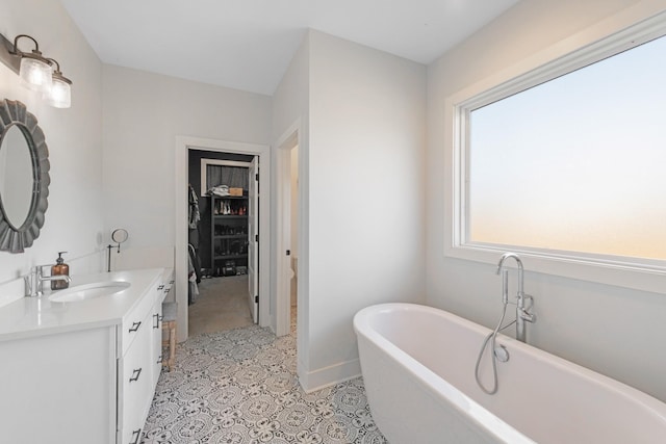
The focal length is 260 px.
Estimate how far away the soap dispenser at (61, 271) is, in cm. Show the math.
Edges: (60, 251), (59, 290)
Physical size ≈ 21.8 cm
Size in the image = √((60 - 59)² + (290 - 251)²) = 39 px
Depth = focal length · physical size / size in the image = 260 · 21.8 / 39 = 145.3 cm
